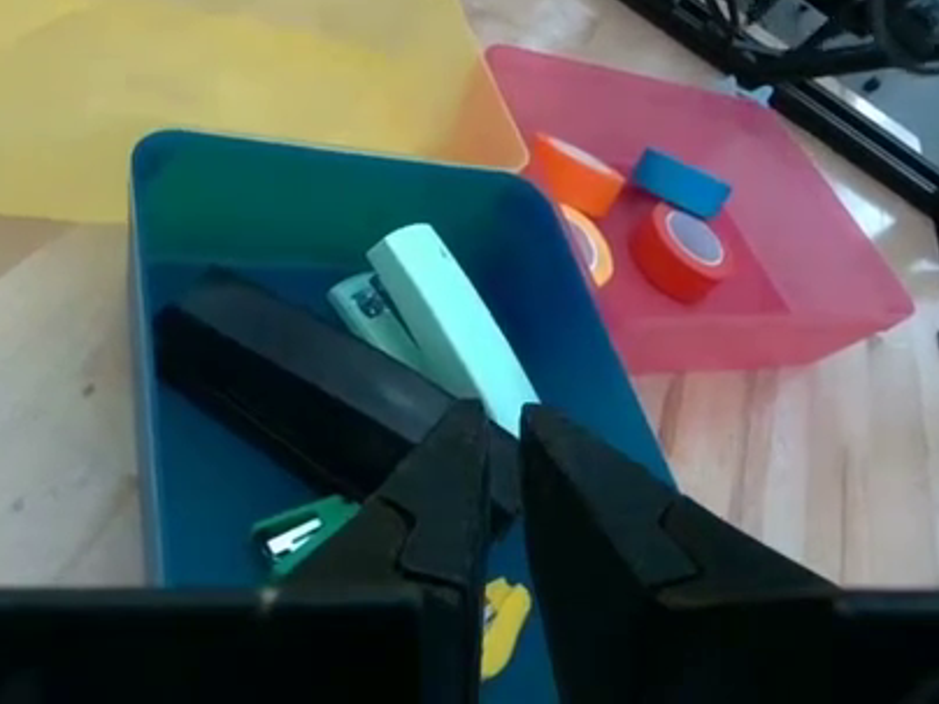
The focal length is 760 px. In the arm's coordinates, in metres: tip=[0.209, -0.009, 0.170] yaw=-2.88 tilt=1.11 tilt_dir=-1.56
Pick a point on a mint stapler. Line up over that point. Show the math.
Mint stapler: at (447, 321)
Where the gripper would land: (205, 692)
Gap right in the image ≈ 0.060 m
Gap up in the image ≈ 0.132 m
Image right, in the arm's axes = (cos(yaw), sin(yaw)) = (cos(-2.88), sin(-2.88)) = (-0.966, -0.259)
Image up, in the arm's axes = (-sin(yaw), cos(yaw)) = (0.259, -0.966)
Move = gap right * image right + gap up * image up = 0.060 * (-0.966, -0.259) + 0.132 * (0.259, -0.966) = (-0.024, -0.143) m
New position = tip + move = (0.209, -0.009) + (-0.024, -0.143) = (0.185, -0.152) m
Length of the move = sqrt((-0.024)^2 + (-0.143)^2) = 0.145 m
Already lined up (within 0.02 m)? 0.145 >= 0.02, so no
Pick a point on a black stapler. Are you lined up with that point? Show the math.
Black stapler: at (298, 391)
Where the gripper would land: (205, 692)
Gap right in the image ≈ 0.006 m
Gap up in the image ≈ 0.088 m
Image right, in the arm's axes = (cos(yaw), sin(yaw)) = (cos(-2.88), sin(-2.88)) = (-0.966, -0.259)
Image up, in the arm's axes = (-sin(yaw), cos(yaw)) = (0.259, -0.966)
Move = gap right * image right + gap up * image up = 0.006 * (-0.966, -0.259) + 0.088 * (0.259, -0.966) = (0.017, -0.087) m
New position = tip + move = (0.209, -0.009) + (0.017, -0.087) = (0.226, -0.096) m
Length of the move = sqrt(0.017^2 + (-0.087)^2) = 0.089 m
Lined up (within 0.02 m)? 0.089 >= 0.02, so no
